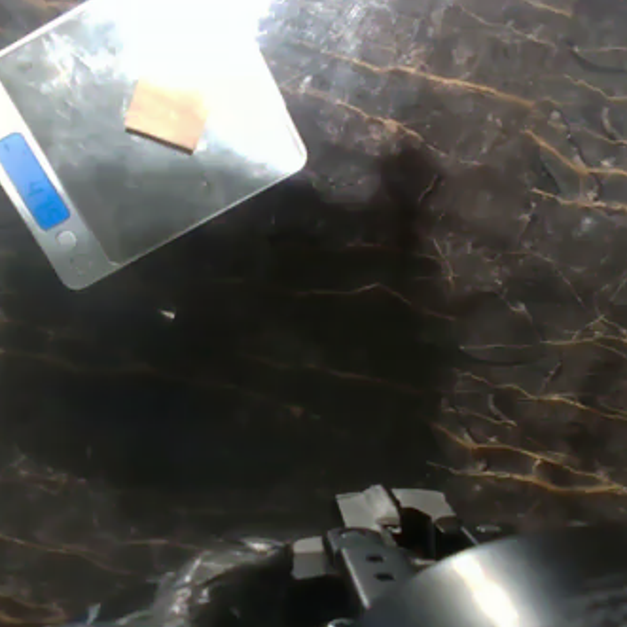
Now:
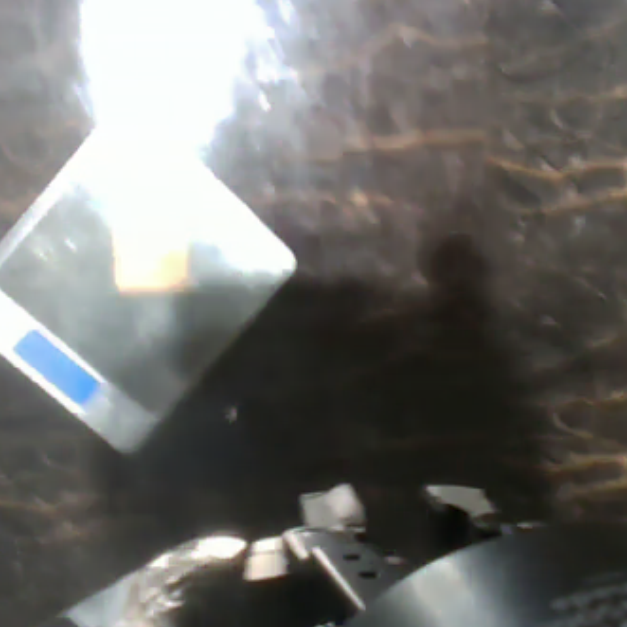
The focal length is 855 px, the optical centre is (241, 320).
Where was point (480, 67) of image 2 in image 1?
[555, 40]
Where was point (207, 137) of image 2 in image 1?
[268, 2]
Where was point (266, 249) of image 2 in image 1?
[279, 140]
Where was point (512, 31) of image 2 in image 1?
[599, 10]
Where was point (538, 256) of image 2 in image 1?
[536, 243]
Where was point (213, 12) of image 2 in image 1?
out of view
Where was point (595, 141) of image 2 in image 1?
out of view
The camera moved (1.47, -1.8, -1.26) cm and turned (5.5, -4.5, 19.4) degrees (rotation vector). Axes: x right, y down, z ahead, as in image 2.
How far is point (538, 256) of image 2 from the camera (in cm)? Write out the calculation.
Match in image 1: (536, 243)
Lens distortion: small
With the camera's turn undone = (536, 243) rotated by (-5.5, 4.5, -19.4) degrees = (579, 216)
Parallax in x = 579 - 538 = 41 px
Pixels from centre = 579 - 241 = 338 px
Depth = (focal length · move right - pixels from centre · move ahead) / parallax = (855 · 1.47 - 338 · (-1.26)) / 41 = (1256.85 - (-425.88)) / 41 = 1682.73 / 41 = 41.0 cm
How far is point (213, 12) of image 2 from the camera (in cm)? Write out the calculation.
Match in image 1: out of view, so can't triangulate
Depth ≈ 38.9 cm
